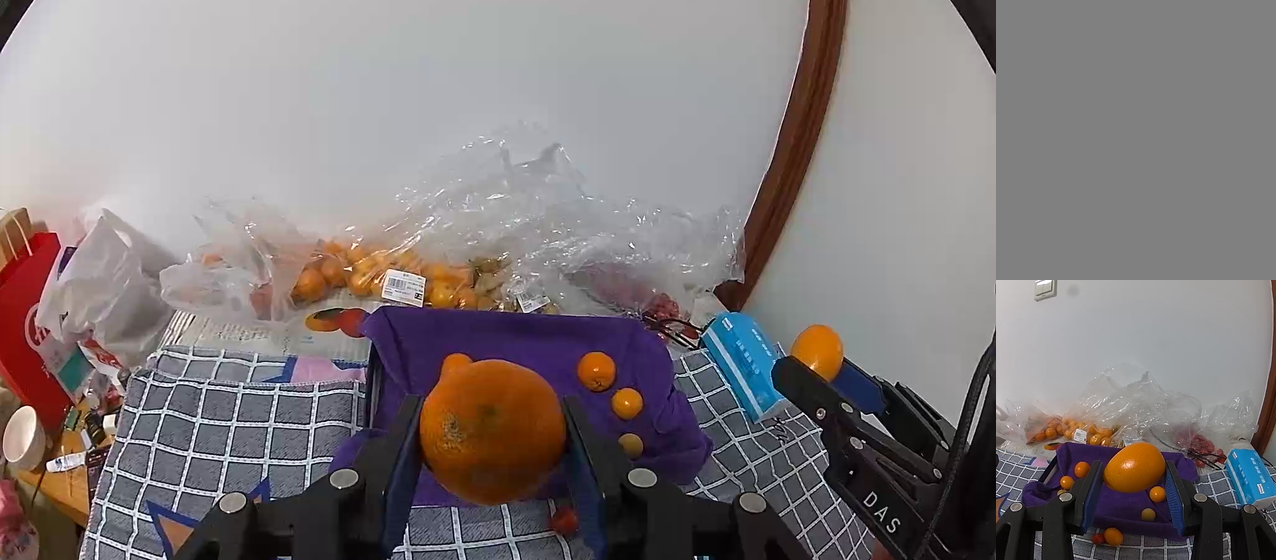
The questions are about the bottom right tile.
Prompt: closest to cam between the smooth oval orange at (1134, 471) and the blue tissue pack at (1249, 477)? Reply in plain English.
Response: In this photo, of the smooth oval orange at (1134, 471) and the blue tissue pack at (1249, 477), the one closer to the camera is the smooth oval orange.

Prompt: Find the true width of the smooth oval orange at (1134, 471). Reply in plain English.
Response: The smooth oval orange at (1134, 471) is approximately 1.7 inches in width.

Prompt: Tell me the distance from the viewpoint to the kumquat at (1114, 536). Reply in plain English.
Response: The distance between the lens and the kumquat at (1114, 536) is 9.5 inches.

